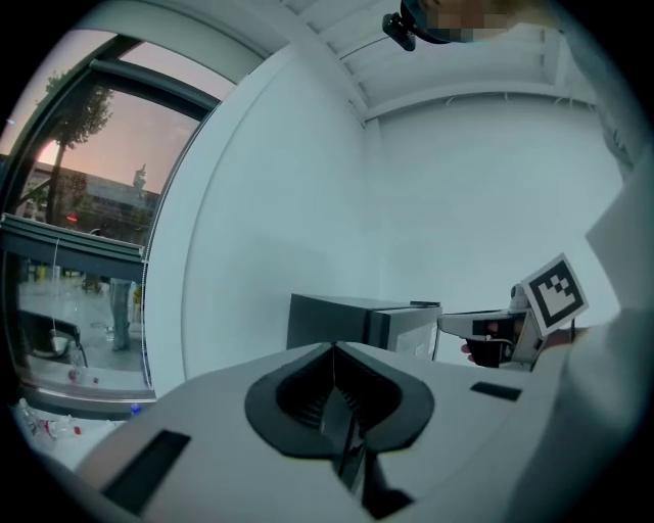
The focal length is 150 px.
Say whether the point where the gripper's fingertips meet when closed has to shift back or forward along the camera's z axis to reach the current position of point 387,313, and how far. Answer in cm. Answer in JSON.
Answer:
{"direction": "forward", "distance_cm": 15.7}

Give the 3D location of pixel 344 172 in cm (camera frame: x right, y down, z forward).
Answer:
(9.7, -57.7, 89.3)

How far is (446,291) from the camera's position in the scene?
74.6cm

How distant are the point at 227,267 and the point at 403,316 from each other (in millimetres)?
470

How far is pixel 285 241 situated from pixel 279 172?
0.28m

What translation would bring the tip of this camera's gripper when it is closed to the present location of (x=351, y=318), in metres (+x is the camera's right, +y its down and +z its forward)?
(0.036, 0.061, 0.195)

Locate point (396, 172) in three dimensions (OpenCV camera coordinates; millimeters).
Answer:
(510, -689, 1016)

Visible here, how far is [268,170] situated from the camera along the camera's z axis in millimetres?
501

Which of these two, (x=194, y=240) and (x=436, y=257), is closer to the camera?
(x=194, y=240)

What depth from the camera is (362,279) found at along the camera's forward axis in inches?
38.83

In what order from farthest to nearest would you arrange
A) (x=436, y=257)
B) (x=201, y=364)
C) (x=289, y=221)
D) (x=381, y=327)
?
1. (x=436, y=257)
2. (x=289, y=221)
3. (x=201, y=364)
4. (x=381, y=327)

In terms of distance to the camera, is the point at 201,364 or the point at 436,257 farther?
the point at 436,257

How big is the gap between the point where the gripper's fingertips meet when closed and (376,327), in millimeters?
184

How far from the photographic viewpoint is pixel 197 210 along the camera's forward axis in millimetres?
326

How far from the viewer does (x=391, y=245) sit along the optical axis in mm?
956

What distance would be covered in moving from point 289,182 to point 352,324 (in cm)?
57.2

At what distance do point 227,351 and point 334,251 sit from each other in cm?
62.0

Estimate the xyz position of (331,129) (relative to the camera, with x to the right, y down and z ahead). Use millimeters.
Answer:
(13, -859, 806)

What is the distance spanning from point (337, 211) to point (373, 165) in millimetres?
646

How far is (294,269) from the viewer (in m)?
0.59

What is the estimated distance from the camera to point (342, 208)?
33.65 inches

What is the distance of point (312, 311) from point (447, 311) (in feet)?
2.55

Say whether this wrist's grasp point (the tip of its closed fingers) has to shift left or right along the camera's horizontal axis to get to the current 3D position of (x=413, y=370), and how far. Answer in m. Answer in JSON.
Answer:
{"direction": "right", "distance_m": 0.034}

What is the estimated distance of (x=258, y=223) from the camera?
1.571 ft

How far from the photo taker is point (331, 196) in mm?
783

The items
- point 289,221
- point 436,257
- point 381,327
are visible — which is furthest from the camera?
point 436,257
